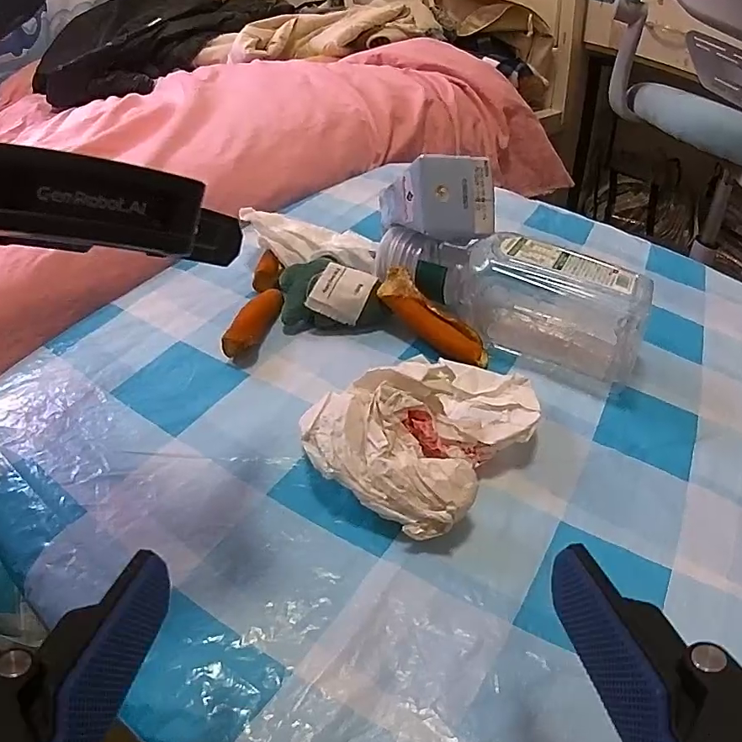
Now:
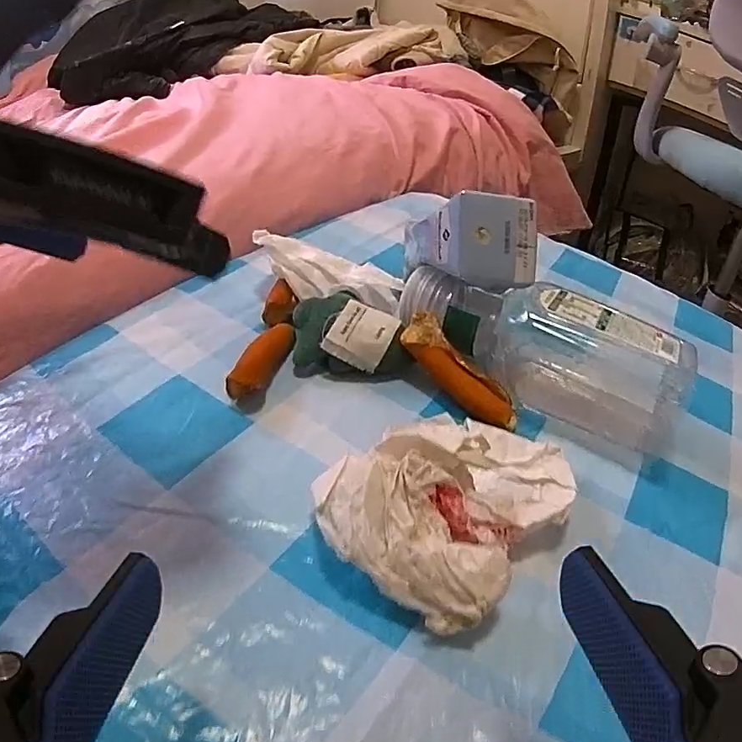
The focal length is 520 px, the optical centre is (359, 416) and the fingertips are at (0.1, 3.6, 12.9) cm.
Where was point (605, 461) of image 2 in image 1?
[574, 391]
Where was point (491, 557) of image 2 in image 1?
[458, 467]
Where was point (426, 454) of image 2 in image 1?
[399, 385]
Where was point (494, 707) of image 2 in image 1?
[471, 606]
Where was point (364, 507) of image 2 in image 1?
[344, 432]
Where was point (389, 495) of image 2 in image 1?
[366, 420]
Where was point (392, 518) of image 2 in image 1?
[369, 440]
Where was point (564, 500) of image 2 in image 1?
[529, 421]
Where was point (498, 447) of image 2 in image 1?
[468, 379]
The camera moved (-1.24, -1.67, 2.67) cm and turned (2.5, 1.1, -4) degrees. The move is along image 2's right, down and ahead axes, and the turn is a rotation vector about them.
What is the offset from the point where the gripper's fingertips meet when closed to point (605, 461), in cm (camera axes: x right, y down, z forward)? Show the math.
In image 1: (574, 391)
Lens distortion: too large to triangulate
Estimated depth: about 23.8 cm
Right of the camera: about 12.2 cm
Down from the camera: about 2.2 cm
From the fingertips = (right, down, depth) - fingertips = (12.2, 2.2, 23.8) - (0.1, 3.6, 12.9) = (12.1, -1.4, 10.9) cm
Between the fingers? no
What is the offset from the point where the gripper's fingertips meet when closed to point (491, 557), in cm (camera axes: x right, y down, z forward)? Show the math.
In image 1: (458, 467)
Lens distortion: too large to triangulate
Estimated depth: about 16.4 cm
Right of the camera: about 4.4 cm
Down from the camera: about 4.7 cm
From the fingertips = (right, down, depth) - fingertips = (4.4, 4.7, 16.4) - (0.1, 3.6, 12.9) = (4.3, 1.1, 3.5) cm
Between the fingers? no
